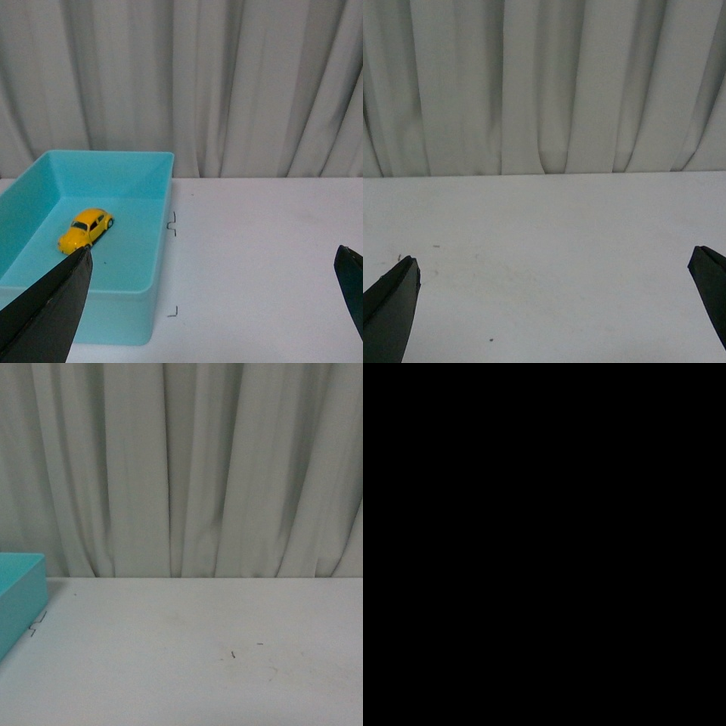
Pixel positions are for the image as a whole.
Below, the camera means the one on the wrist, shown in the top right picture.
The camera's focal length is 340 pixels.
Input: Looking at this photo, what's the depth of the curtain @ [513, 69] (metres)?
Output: Around 0.523 metres
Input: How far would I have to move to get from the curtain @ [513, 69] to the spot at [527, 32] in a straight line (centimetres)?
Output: Around 5.7 centimetres
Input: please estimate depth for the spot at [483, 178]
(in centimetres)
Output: Around 67.1 centimetres
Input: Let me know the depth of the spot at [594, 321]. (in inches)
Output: Around 15.3 inches
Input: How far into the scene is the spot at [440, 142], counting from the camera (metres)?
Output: Around 0.577 metres
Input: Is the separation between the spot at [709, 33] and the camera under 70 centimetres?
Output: Yes
